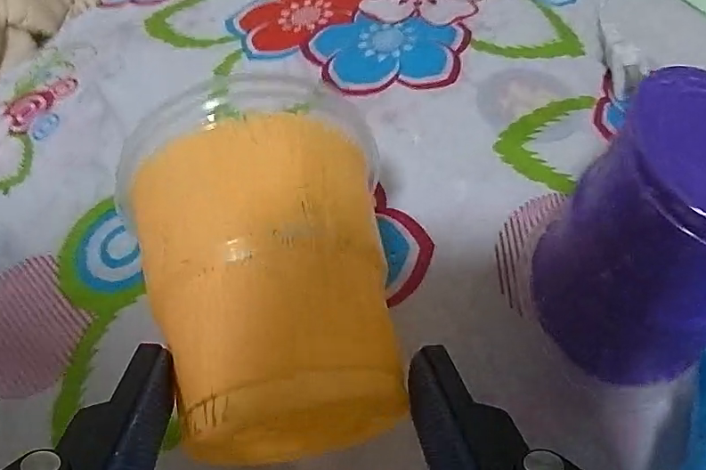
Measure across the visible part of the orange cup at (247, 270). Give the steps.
Actual size ≈ 5.7 cm
Edge pixels: (146, 283), (382, 253)
Apparent size = √((382 − 146)² + (283 − 253)²) = 238 px
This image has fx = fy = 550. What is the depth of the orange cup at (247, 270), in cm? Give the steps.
Depth = focal length × actual size / apparent size = 550 × 5.7 / 238 = 13.2 cm
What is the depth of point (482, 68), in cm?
23.1
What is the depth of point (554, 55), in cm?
23.1
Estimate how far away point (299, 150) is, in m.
0.129
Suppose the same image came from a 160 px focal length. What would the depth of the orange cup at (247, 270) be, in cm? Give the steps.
Depth = focal length × actual size / apparent size = 160 × 5.7 / 238 = 3.8 cm
